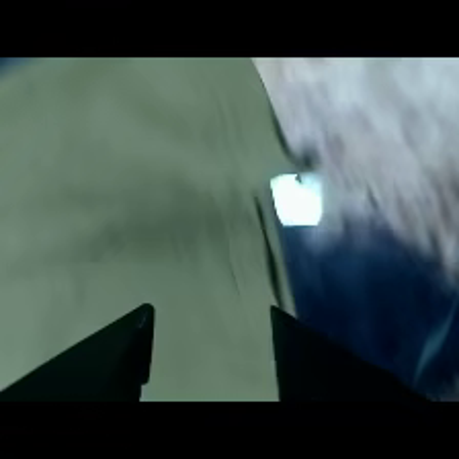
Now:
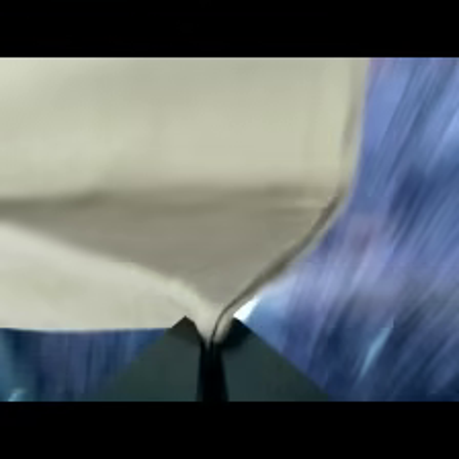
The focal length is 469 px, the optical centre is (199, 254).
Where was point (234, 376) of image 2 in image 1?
on the gripper
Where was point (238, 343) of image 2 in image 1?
on the gripper
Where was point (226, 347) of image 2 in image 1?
on the gripper
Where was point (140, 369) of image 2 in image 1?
on the gripper
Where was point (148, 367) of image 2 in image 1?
on the gripper
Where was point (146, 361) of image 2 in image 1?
on the gripper
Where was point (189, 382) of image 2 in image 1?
on the gripper
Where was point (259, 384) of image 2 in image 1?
on the gripper
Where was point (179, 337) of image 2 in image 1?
on the gripper
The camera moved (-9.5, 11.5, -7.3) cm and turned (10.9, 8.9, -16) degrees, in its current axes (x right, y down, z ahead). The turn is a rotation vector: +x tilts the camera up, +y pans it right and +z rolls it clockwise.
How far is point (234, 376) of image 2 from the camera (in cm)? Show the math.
Same point in image 1: it moves with the camera, so can't triangulate
Depth by eye ≈ 11.3 cm
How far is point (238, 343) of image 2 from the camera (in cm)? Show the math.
Same point in image 1: it moves with the camera, so can't triangulate
Depth by eye ≈ 12.8 cm
